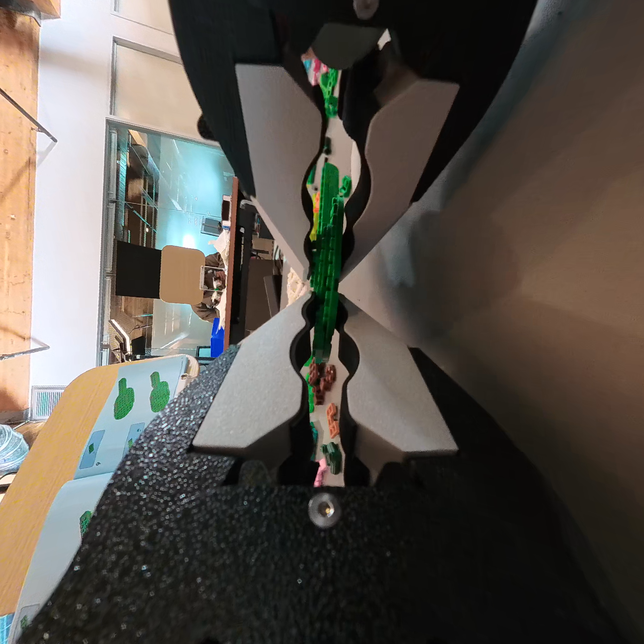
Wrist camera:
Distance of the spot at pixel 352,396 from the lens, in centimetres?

Around 7.7 centimetres

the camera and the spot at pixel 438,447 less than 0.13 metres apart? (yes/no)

Yes

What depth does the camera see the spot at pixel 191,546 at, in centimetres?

Around 4.5 centimetres

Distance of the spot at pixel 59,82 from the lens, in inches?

Around 122.4 inches

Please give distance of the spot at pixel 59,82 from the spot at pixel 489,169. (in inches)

Around 200.2 inches

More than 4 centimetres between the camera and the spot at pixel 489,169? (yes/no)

Yes

